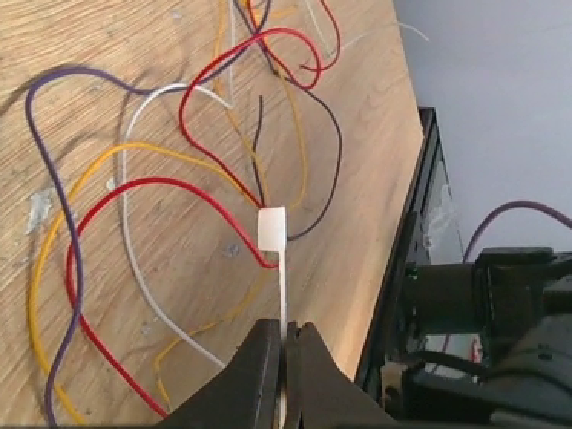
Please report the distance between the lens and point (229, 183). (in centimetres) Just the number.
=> 29.5
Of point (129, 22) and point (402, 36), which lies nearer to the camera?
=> point (129, 22)
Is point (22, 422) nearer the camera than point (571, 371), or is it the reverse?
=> point (22, 422)
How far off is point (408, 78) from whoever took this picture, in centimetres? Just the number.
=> 67.5
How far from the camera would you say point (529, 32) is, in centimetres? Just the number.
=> 67.9
